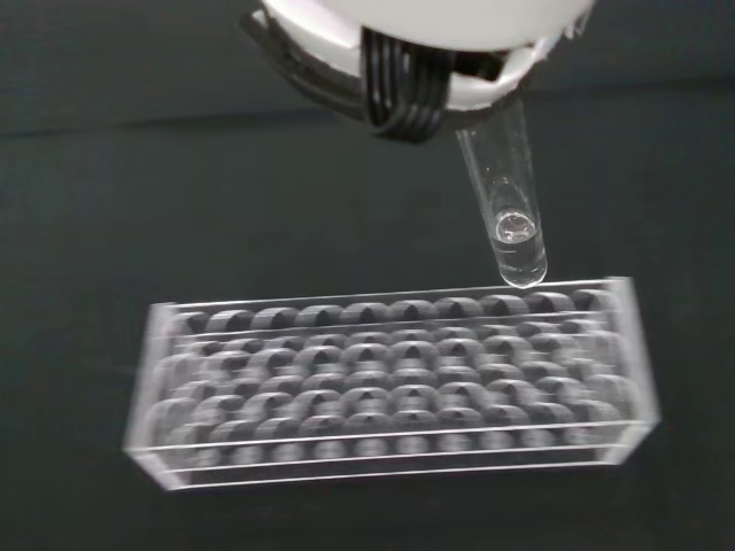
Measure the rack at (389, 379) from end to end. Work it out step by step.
Actual span ~ 31.7 cm
Edge pixels: (133, 400), (650, 368)
Apparent span = sqrt((650 - 133)**2 + (400 - 368)**2) = 518 px
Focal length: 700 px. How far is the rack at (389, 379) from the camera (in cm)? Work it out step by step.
Depth = focal length * actual span / apparent span = 700 * 31.7 / 518 = 42.8 cm
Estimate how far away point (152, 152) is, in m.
0.544
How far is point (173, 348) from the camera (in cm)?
40.8
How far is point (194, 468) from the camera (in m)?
0.411
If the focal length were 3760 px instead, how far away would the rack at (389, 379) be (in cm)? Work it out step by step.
Depth = focal length * actual span / apparent span = 3760 * 31.7 / 518 = 230.1 cm
